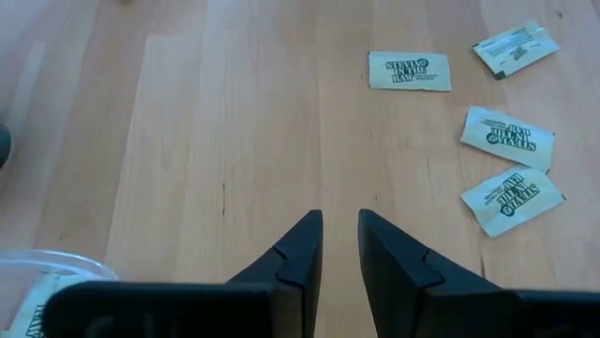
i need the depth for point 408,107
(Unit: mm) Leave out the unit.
226
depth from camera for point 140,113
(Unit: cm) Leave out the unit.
22.6
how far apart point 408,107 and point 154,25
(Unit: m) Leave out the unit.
0.221
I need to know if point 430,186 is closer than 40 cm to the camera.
yes
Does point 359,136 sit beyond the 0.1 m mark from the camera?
yes
